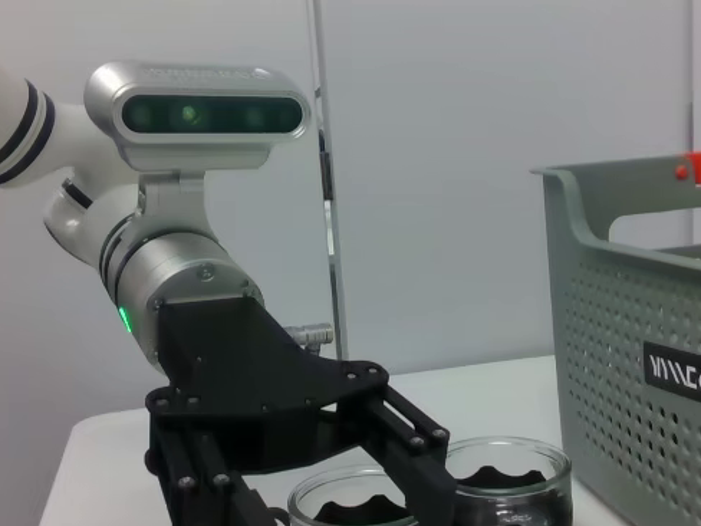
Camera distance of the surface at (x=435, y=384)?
30.1in
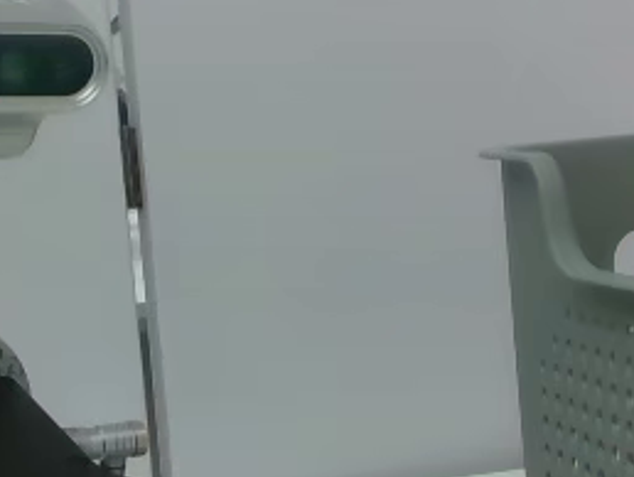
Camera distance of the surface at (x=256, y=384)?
31.9in
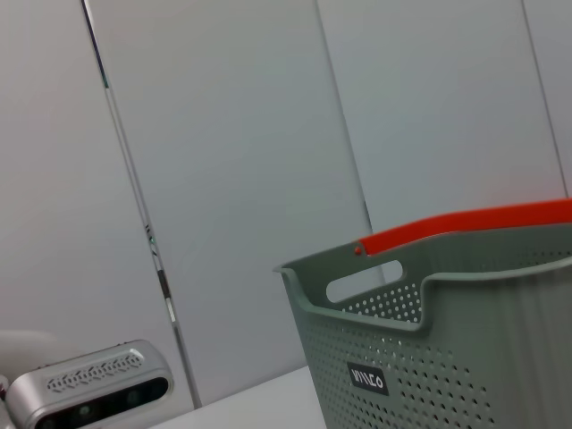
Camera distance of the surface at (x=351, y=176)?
35.7in
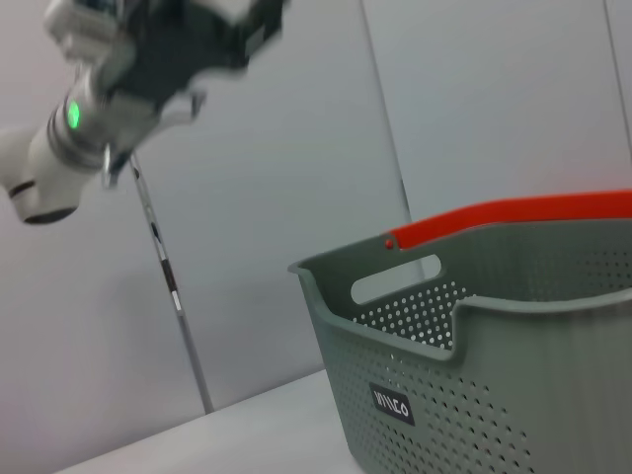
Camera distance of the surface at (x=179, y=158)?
30.3in
